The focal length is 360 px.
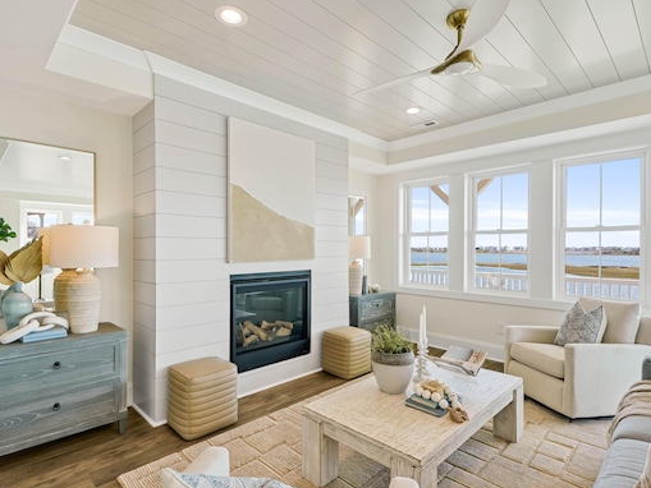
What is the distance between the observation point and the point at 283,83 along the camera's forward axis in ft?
10.1

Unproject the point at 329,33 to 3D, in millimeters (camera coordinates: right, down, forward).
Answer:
(25, -1348, 2363)

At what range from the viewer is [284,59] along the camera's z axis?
8.82 feet

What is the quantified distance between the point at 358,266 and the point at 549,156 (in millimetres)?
2407

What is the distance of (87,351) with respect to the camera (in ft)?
7.75

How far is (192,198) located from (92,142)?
0.89m

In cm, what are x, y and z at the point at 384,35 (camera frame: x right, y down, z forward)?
(38, -134, 237)

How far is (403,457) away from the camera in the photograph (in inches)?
59.2

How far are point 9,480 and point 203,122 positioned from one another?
8.62 ft

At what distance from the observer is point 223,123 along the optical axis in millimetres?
3061

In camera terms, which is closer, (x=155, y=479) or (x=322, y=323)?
(x=155, y=479)

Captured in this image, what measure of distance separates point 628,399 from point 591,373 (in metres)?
0.62

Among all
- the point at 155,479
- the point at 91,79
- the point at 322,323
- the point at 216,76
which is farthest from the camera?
the point at 322,323

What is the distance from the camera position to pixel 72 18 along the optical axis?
2.24 meters

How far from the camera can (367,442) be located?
5.43ft

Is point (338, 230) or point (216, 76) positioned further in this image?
point (338, 230)

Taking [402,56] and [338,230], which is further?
[338,230]

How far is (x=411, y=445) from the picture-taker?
1.56 meters

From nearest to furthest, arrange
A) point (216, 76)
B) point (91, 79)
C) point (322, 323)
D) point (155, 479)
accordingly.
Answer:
point (155, 479), point (91, 79), point (216, 76), point (322, 323)

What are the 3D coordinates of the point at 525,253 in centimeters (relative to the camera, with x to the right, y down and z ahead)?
(231, 12, 417)

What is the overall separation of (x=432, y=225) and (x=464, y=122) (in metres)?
1.47

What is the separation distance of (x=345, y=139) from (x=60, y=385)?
3399 millimetres

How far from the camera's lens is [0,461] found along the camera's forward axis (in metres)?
2.16
